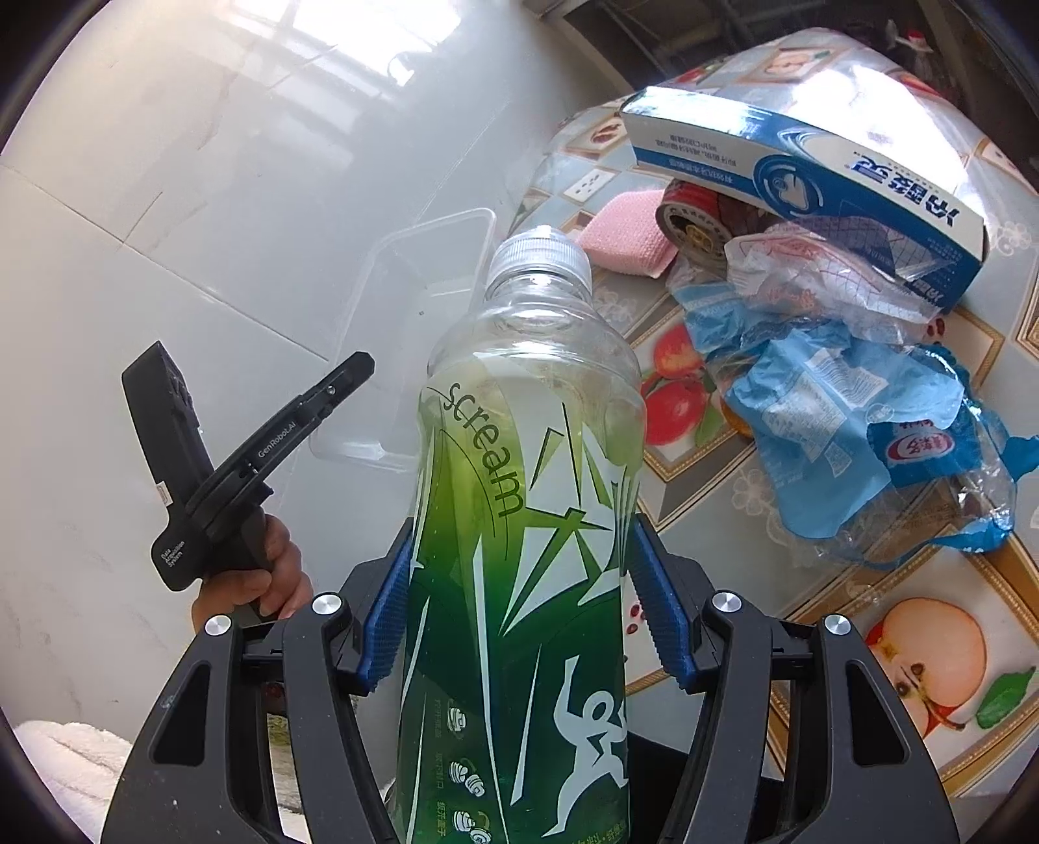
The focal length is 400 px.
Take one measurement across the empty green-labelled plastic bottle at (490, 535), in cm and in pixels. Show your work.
Real span ≈ 5.4 cm
Edge pixels: (414, 532), (626, 541)
Span in pixels = √((626 - 414)² + (541 - 532)²) = 212 px
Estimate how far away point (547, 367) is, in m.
0.10
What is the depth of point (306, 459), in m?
0.37
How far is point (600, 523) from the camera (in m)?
0.09
